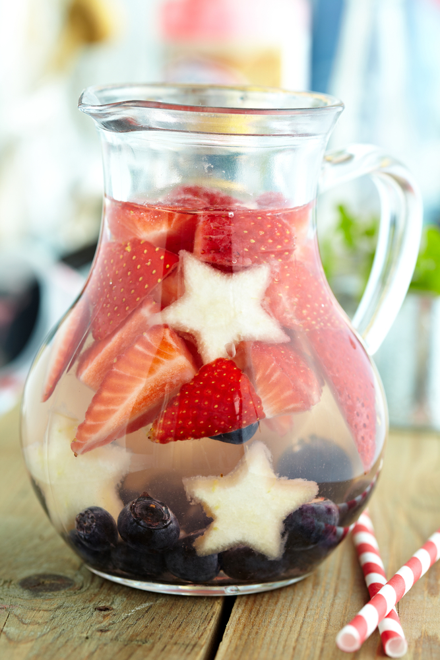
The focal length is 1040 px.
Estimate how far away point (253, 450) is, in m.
0.28
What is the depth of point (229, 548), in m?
0.29
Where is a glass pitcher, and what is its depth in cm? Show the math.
Pixel: (216, 346)
Endpoints: (180, 591), (251, 88)
Size in the image = √((251 − 180)² + (591 − 88)²) = 508 px
Real size ≈ 14.5 cm
Distance = focal length × real size / size in the image = 1040 × 14.5 / 508 = 29.7 cm
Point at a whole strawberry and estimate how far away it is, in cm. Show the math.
Pixel: (209, 405)
Endpoints: (148, 435), (251, 384)
Size in the image = √((251 − 148)² + (435 − 384)²) = 115 px
Real size ≈ 3.1 cm
Distance = focal length × real size / size in the image = 1040 × 3.1 / 115 = 28.0 cm
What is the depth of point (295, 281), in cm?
30.6
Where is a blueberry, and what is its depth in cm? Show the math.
Pixel: (318, 465)
Endpoints: (285, 451), (351, 479)
Size in the image = √((351 − 285)² + (479 − 451)²) = 72 px
Real size ≈ 2.0 cm
Distance = focal length × real size / size in the image = 1040 × 2.0 / 72 = 28.9 cm
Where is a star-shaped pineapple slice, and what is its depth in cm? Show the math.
Pixel: (247, 504)
Endpoints: (194, 541), (314, 482)
Size in the image = √((314 − 194)² + (541 − 482)²) = 134 px
Real size ≈ 3.7 cm
Distance = focal length × real size / size in the image = 1040 × 3.7 / 134 = 28.7 cm
